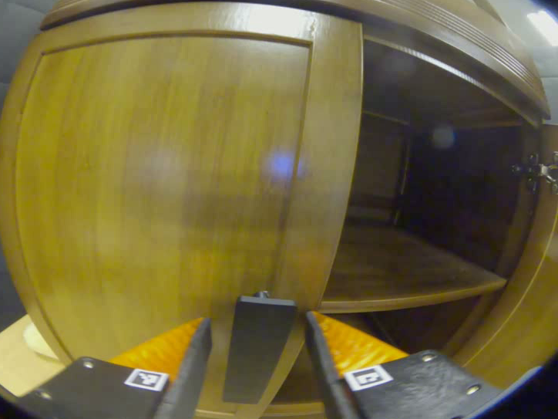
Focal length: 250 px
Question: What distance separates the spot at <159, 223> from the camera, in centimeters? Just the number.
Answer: 10

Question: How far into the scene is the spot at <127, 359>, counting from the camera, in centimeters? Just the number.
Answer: 7

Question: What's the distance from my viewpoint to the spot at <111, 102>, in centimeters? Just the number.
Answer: 8

